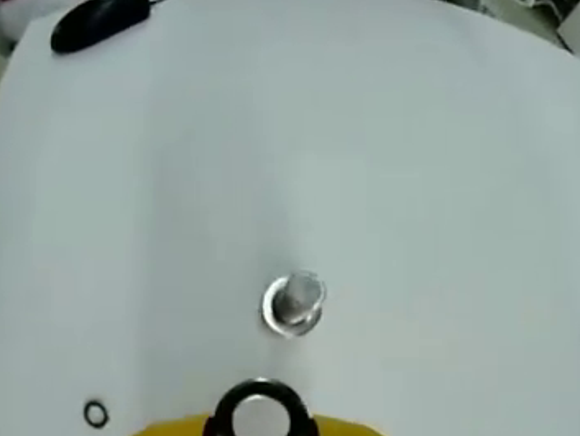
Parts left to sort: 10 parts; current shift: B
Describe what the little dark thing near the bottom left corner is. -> It is a small, dark ring with an open center, like an O-ring or a washer.
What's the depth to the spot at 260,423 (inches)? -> 7.1
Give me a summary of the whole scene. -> A pale, mostly empty surface fills the view, with a shiny metal part standing on it and a small dark ring at the lower left. A black object lies near the top left, and some clutter shows past the surface's far edge. At the bottom, a yellow piece with a black ring around a pale center pokes into view.
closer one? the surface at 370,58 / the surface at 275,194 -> surface at 275,194
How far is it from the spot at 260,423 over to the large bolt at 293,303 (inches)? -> 3.4
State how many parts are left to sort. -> There are 10 parts left to sort.
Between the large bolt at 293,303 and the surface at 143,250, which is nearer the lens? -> large bolt at 293,303
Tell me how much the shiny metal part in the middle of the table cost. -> The photo doesn't show what the metal part cost, so I can't tell.
